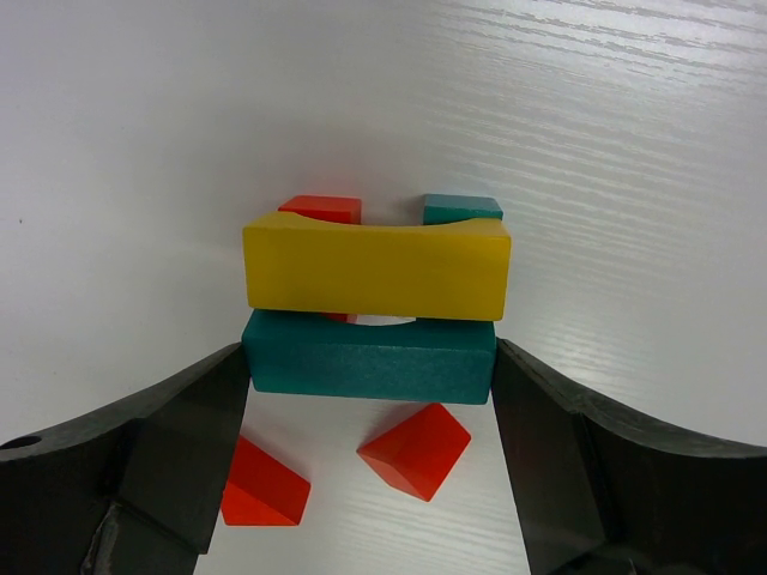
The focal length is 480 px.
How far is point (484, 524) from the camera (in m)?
0.232
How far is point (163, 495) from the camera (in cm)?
9.1
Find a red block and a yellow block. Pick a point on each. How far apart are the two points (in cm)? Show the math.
Red block: pixel (414, 455), depth ≈ 19.7 cm
Yellow block: pixel (307, 264), depth ≈ 13.6 cm
Gap across the image ≈ 8.4 cm
Depth gap = 19.7 − 13.6 = 6.1 cm
Distance = √(gap across the image² + depth gap²) = √(8.4² + 6.1²) = 10.4 cm
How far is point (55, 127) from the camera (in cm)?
17.7
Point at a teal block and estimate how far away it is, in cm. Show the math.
Pixel: (422, 359)
Edges: (246, 351), (493, 363)
Span in the image = √((493 − 246)² + (363 − 351)²) = 247 px
True span ≈ 7.3 cm
Depth = focal length × true span / span in the image = 480 × 7.3 / 247 = 14.2 cm
